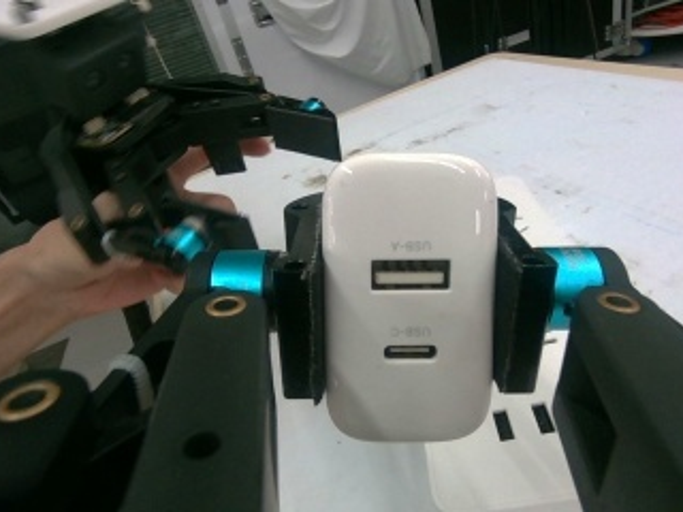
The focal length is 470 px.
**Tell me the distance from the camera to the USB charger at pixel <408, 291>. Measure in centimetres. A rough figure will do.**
9 centimetres

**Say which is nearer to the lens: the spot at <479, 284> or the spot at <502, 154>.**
the spot at <479, 284>

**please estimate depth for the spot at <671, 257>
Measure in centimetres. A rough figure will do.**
24 centimetres

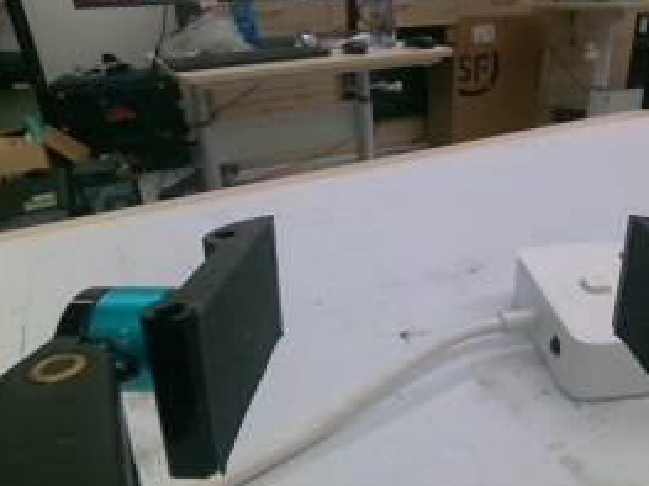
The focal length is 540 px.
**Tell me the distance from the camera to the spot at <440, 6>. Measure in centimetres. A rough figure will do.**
261 centimetres

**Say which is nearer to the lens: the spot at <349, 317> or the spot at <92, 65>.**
the spot at <349, 317>

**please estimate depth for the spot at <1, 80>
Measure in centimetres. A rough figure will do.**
267 centimetres

